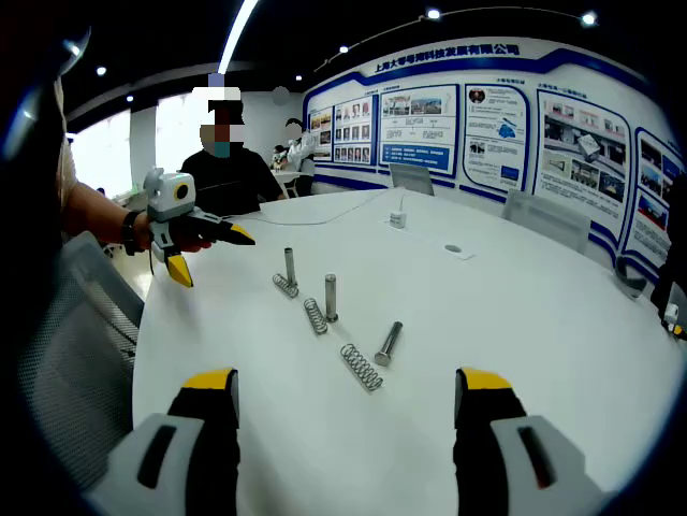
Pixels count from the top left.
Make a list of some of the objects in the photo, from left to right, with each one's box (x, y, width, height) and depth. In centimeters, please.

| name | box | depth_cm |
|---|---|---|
| metal spring | [273, 273, 25, 26] | 30.3 |
| metal pin | [284, 247, 13, 39] | 30.9 |
| metal spring | [304, 298, 23, 36] | 24.9 |
| wall poster | [308, 108, 25, 53] | 367.4 |
| metal pin | [325, 274, 13, 48] | 25.5 |
| wall poster | [334, 96, 42, 68] | 306.6 |
| metal spring | [340, 343, 43, 49] | 18.6 |
| metal pin | [375, 321, 28, 46] | 19.8 |
| wall poster | [380, 85, 77, 92] | 212.8 |
| gray mesh chair | [390, 163, 44, 34] | 161.9 |
| white power adapter | [390, 211, 17, 18] | 55.0 |
| wall poster | [463, 84, 66, 108] | 148.7 |

